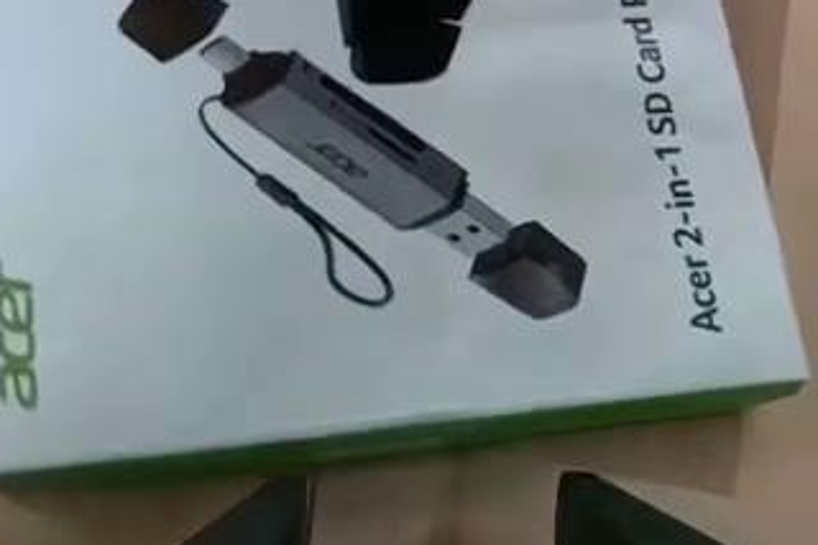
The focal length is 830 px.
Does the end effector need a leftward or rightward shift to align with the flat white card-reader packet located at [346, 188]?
The side of the gripper that the flat white card-reader packet located at [346, 188] is on is the left.

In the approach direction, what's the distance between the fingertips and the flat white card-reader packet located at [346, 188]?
The forward distance from the fingertips along the approach axis to the flat white card-reader packet located at [346, 188] is 2.8cm.

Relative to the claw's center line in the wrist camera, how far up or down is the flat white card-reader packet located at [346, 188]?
In the end effector frame, the vertical misalignment between the approach axis and the flat white card-reader packet located at [346, 188] is 3.9cm up.

